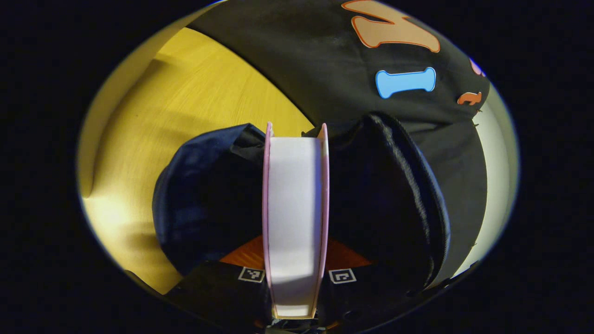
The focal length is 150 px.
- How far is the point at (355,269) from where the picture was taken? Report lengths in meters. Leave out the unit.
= 0.064
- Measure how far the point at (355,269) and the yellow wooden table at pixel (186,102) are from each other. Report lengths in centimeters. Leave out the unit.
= 32.2
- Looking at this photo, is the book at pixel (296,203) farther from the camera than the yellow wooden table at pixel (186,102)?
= No.
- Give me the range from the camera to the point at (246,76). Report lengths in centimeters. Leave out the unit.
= 32.4
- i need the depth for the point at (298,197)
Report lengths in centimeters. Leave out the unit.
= 7.8
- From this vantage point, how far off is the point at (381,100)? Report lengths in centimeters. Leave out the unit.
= 46.4
